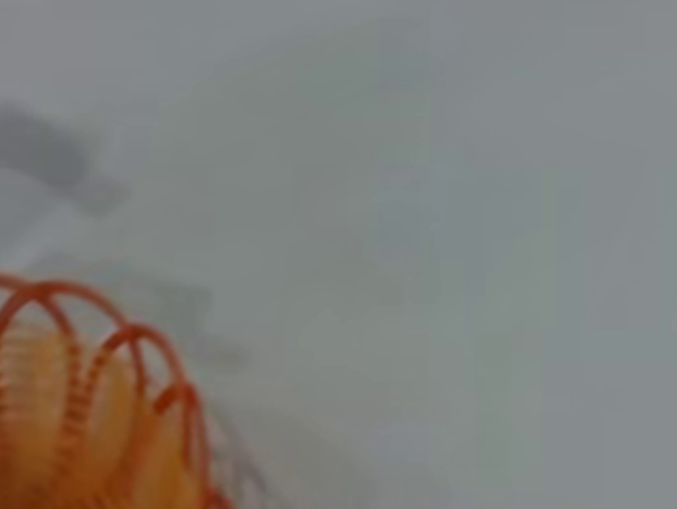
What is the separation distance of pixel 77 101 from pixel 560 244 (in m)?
0.187

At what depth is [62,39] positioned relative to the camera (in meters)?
0.575

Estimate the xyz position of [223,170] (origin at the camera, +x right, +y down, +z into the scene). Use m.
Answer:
(-0.038, -0.028, 0.506)

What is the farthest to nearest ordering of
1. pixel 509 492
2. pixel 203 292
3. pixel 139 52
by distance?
pixel 139 52 → pixel 203 292 → pixel 509 492

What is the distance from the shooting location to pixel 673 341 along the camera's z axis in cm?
42.7

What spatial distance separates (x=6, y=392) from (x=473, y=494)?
12.9cm

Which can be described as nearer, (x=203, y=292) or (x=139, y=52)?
(x=203, y=292)

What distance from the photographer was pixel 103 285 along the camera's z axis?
0.473 metres

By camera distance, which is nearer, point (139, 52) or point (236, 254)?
point (236, 254)

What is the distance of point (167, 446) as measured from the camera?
38.2 centimetres

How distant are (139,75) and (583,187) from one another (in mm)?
169

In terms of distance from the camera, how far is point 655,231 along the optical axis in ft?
1.508

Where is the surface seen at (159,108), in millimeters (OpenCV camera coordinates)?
(-62, -51, 536)

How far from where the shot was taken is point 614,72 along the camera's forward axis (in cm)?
51.7

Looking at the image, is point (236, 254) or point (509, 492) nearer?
point (509, 492)

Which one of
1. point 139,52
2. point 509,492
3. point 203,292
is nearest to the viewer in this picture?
point 509,492

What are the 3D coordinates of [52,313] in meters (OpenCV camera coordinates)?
(-0.077, 0.016, 0.411)

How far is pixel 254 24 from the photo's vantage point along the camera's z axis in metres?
0.566

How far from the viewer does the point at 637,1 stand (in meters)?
0.545

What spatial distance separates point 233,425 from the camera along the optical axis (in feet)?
1.391

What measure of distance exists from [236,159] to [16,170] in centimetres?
7.7

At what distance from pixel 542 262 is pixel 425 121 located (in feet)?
0.257

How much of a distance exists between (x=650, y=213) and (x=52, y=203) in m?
0.190
